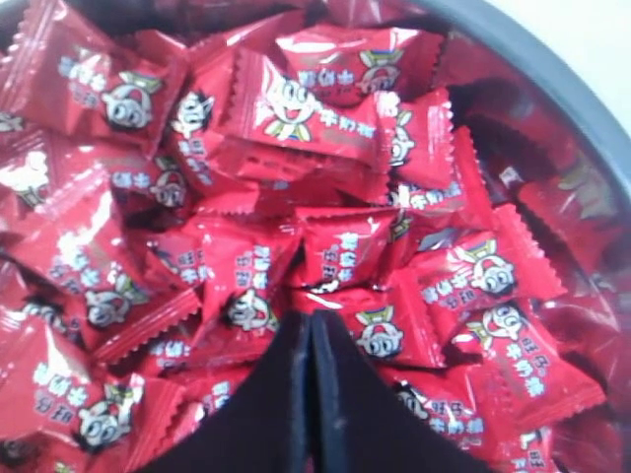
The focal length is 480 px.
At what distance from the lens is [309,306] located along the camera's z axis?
0.438 ft

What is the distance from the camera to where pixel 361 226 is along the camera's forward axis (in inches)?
5.10

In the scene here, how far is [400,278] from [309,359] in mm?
53

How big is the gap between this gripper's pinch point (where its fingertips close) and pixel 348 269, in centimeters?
2.3

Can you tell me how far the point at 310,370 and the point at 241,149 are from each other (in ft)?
0.183

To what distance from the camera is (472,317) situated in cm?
14.3

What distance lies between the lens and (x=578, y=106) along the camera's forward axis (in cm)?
11.4

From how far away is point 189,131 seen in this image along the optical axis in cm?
12.3

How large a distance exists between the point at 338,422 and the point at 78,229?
79 mm

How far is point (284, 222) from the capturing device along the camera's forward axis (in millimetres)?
134

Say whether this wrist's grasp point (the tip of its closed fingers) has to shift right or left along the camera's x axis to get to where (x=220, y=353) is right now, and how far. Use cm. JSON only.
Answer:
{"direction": "left", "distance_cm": 2.3}

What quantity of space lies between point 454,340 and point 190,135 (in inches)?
3.69

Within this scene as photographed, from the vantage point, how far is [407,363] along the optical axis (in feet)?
0.444

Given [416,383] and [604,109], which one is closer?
[604,109]

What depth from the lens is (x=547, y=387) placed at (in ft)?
0.434

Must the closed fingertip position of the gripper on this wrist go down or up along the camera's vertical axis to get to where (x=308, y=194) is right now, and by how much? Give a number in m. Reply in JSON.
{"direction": "up", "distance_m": 0.037}

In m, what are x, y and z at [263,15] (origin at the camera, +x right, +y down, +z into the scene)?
(-0.013, -0.053, 0.129)

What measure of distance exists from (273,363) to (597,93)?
13.1 cm

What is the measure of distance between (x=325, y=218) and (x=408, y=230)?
2.4cm

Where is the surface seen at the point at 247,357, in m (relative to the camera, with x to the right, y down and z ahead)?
(-0.017, 0.037, 0.127)

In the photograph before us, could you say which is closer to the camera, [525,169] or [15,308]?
[15,308]

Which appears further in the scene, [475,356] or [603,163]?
[475,356]

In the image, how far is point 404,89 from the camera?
13.0 centimetres

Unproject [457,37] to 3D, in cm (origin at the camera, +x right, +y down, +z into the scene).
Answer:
(3.5, -4.3, 11.8)

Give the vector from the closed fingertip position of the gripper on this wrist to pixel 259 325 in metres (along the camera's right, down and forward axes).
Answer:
(-0.013, -0.004, 0.004)
